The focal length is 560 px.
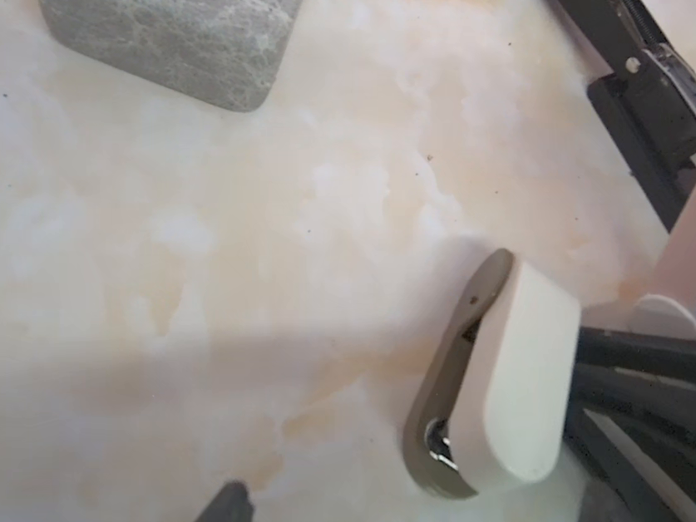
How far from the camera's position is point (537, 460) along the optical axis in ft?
0.426

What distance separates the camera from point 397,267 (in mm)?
178

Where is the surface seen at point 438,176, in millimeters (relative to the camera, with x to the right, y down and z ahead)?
(32, -28, 193)

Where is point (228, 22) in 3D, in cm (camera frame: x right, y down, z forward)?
(-3.1, -6.0, 14.7)

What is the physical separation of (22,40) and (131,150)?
43 mm

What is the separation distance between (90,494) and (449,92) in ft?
0.524

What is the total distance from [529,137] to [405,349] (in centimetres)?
9.7

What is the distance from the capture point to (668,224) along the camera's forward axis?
216 millimetres

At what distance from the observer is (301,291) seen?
16.7cm

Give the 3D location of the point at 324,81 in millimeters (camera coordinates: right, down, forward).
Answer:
(-8, -59, 192)

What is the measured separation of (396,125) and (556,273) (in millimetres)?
76

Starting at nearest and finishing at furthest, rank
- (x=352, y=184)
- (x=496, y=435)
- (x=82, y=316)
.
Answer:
(x=496, y=435) → (x=82, y=316) → (x=352, y=184)

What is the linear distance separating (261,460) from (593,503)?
0.087 meters

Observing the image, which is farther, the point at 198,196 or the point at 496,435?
the point at 198,196

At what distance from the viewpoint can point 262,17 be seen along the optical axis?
0.151 m

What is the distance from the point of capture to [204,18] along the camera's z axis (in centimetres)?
14.6

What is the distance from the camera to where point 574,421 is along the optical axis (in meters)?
0.162

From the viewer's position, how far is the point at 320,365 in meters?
0.162

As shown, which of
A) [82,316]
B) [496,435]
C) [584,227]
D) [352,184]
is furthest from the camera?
[584,227]

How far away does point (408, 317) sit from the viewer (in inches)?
6.84

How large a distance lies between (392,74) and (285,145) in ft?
0.168

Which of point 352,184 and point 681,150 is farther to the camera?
point 681,150

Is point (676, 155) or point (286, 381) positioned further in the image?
point (676, 155)
